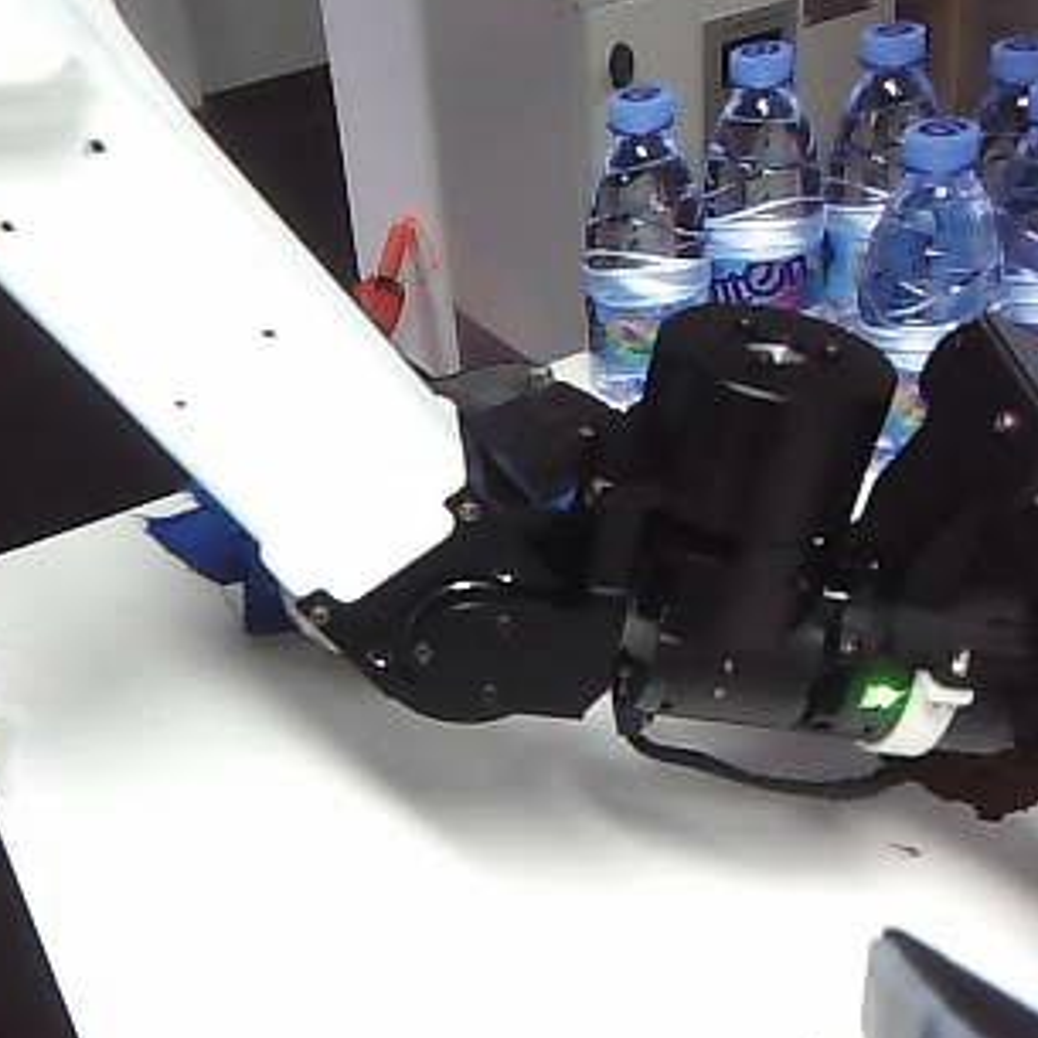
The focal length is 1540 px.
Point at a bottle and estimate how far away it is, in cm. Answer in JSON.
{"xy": [648, 270], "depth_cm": 82.5}
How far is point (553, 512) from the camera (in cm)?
44.3
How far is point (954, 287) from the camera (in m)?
0.715
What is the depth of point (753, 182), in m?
0.841
